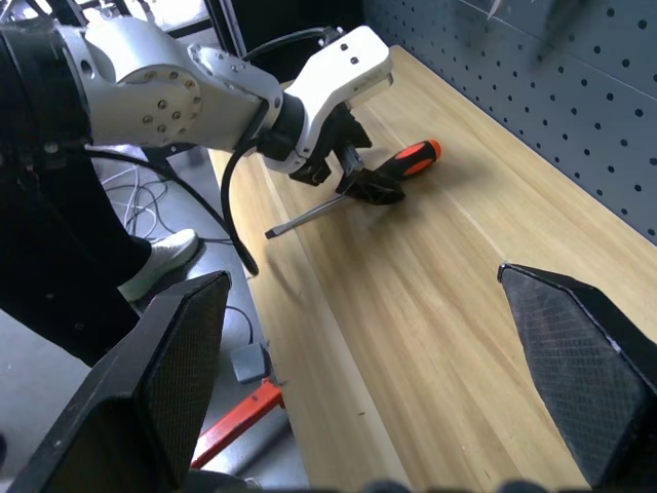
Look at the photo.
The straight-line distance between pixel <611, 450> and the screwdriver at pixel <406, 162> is 0.327 meters.
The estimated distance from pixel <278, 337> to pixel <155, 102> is 0.183 meters.
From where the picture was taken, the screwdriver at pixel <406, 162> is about 0.372 meters away.
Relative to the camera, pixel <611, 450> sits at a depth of 0.065 meters.
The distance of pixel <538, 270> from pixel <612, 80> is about 0.261 meters.
